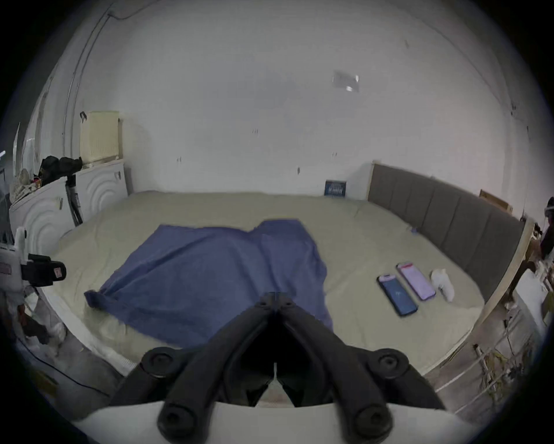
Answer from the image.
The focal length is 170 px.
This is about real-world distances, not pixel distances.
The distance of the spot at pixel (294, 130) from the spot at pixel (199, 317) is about 1221 millimeters.
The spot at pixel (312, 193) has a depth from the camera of 1286 millimeters.
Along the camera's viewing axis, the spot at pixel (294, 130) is 1088 millimeters out.
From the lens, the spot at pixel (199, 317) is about 279 millimeters away.
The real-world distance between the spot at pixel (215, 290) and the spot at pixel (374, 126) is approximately 1497 millimeters.
